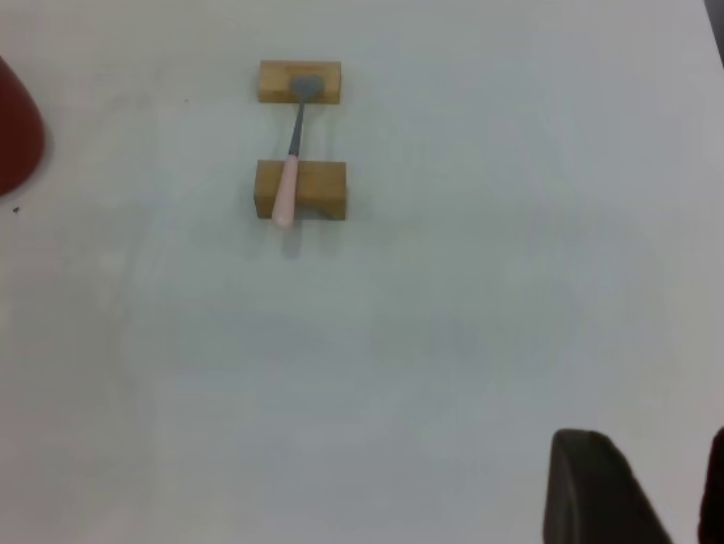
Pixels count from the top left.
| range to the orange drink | no orange drink in this image |
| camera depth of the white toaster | can't see any white toaster |
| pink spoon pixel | (x=290, y=162) |
